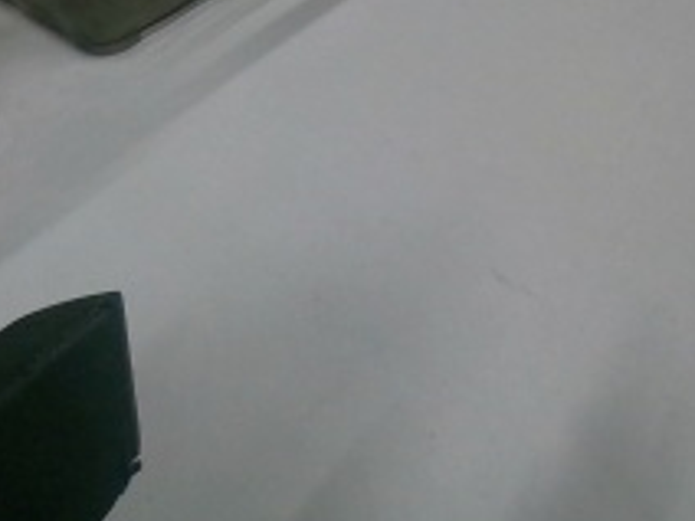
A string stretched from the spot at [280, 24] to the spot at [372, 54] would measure 0.030 meters.
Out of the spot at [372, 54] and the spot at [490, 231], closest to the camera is the spot at [490, 231].
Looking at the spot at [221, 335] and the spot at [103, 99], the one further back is the spot at [103, 99].
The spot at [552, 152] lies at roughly 0.186 meters from the camera.
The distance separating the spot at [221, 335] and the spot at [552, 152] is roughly 0.099 meters.
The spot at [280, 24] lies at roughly 0.217 meters from the camera.
